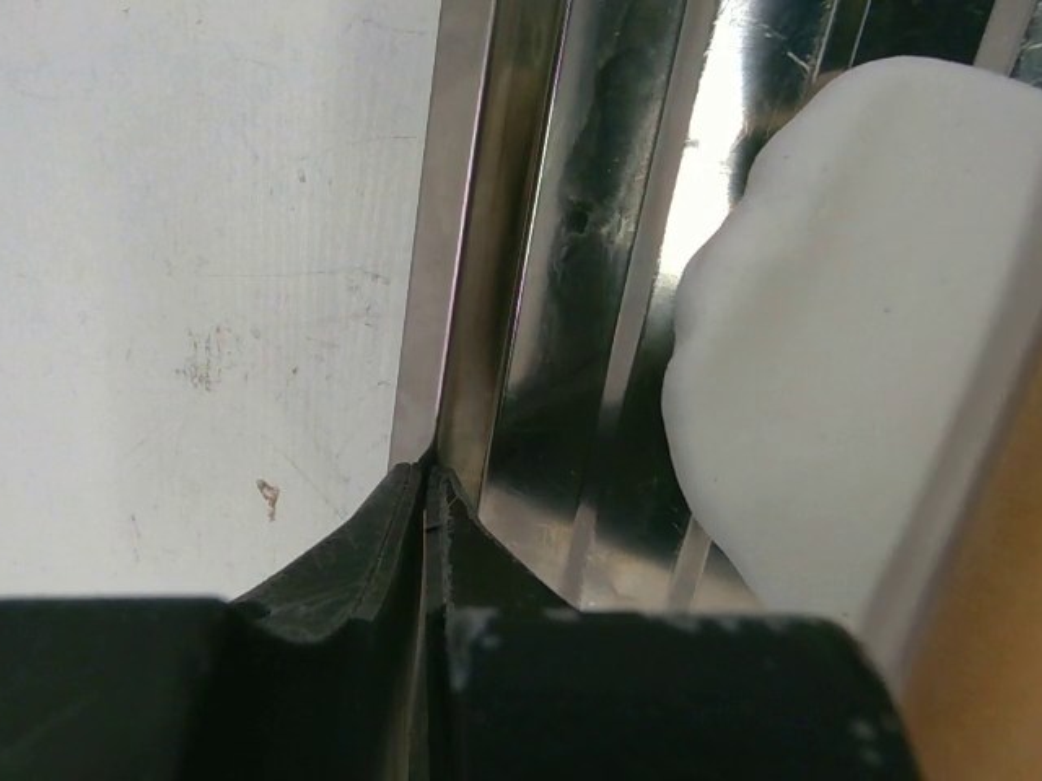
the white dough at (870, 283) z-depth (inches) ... 4
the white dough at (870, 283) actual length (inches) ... 3
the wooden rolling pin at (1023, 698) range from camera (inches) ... 4
